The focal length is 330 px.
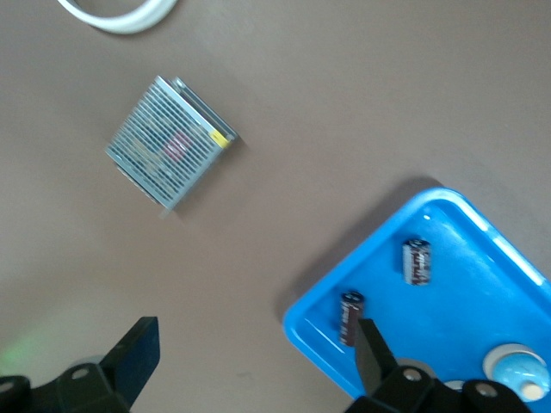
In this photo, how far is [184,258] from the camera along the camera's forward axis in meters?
0.442

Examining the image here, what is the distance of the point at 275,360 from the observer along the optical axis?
0.461 m

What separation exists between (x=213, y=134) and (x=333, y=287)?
0.773 ft

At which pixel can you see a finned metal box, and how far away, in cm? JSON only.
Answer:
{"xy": [169, 141], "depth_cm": 36.8}

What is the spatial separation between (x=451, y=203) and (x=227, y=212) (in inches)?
10.05

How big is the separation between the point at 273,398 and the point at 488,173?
40.9 cm

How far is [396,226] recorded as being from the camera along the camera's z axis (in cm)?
36.2

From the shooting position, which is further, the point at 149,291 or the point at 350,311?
the point at 149,291

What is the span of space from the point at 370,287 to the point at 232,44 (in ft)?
1.083

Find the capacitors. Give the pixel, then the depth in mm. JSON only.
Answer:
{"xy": [417, 261], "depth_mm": 369}

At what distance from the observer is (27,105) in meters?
0.420

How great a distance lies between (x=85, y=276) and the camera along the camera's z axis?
0.469 m

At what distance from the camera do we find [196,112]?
13.96 inches

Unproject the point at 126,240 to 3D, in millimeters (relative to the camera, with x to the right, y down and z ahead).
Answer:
(-205, 41, 447)

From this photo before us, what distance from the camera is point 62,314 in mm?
491

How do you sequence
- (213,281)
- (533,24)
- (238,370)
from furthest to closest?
1. (238,370)
2. (213,281)
3. (533,24)

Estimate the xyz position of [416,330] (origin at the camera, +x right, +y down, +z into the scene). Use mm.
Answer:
(175, 153, 421)

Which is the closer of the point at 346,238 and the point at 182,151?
the point at 182,151

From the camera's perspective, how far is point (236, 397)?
0.486 metres
